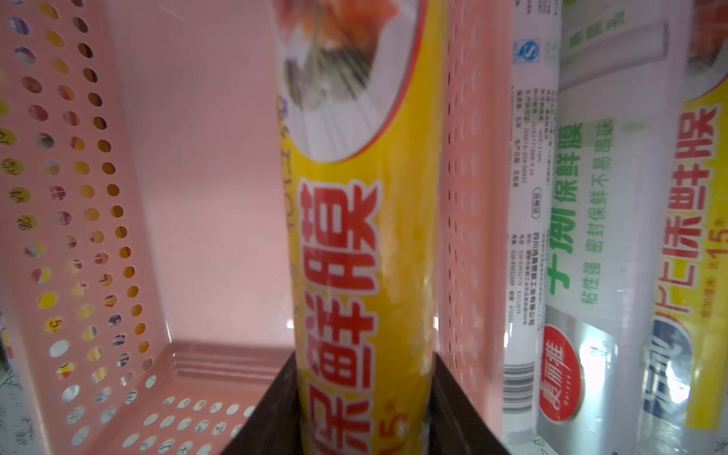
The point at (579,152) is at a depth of 122 millimeters.
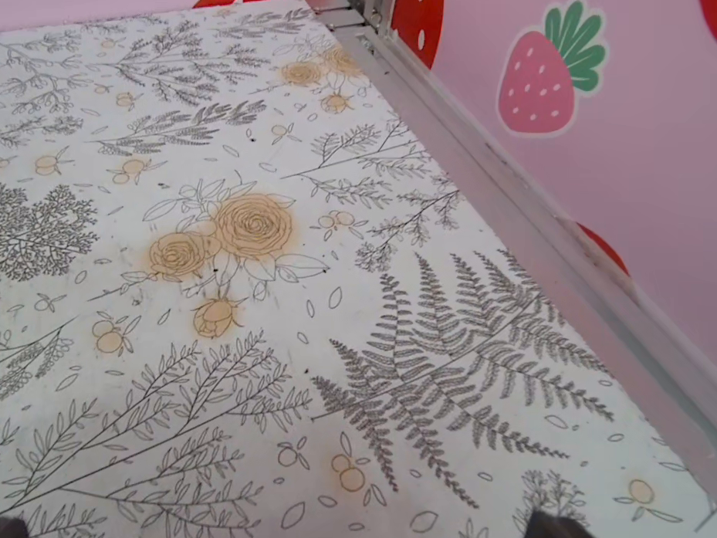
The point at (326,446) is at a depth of 198 millimeters.
